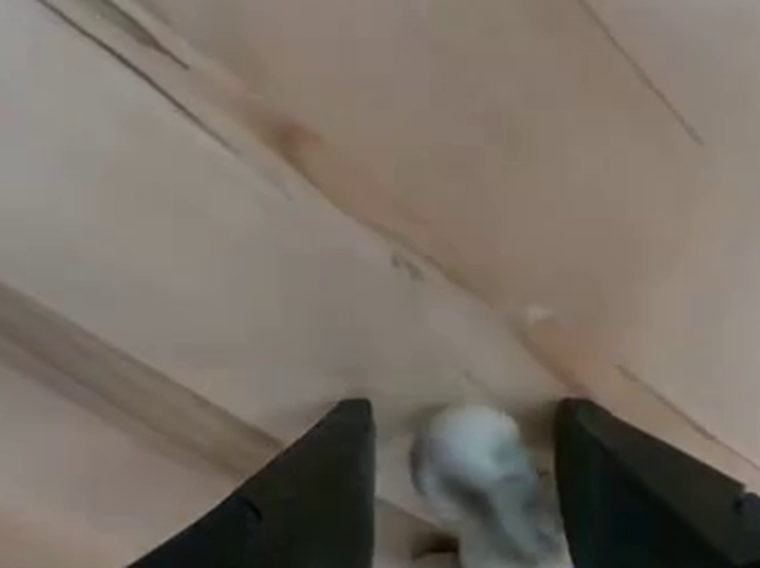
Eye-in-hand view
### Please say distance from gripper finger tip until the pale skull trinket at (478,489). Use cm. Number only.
0.9

